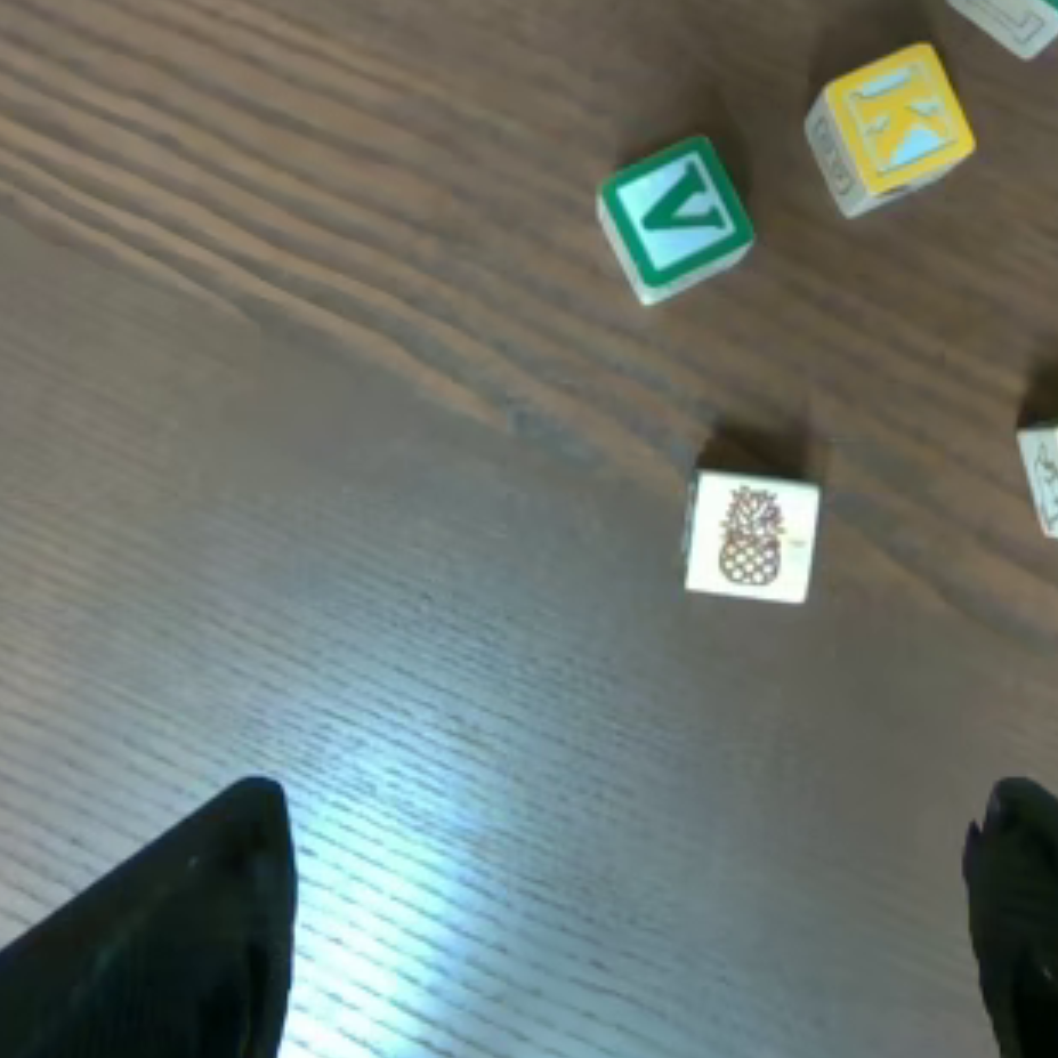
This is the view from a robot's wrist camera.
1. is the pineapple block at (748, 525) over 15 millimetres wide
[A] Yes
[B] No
A
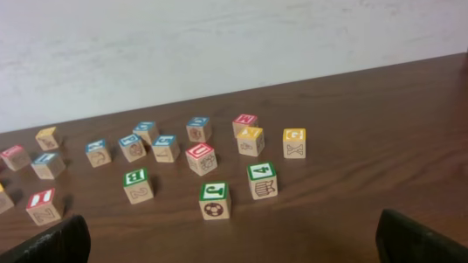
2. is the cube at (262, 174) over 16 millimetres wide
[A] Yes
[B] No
A
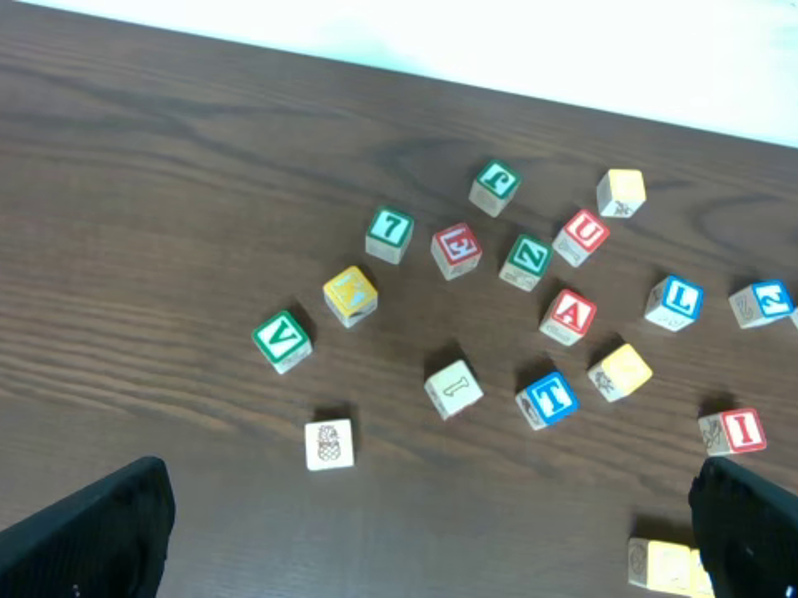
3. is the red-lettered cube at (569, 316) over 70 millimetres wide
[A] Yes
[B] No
B
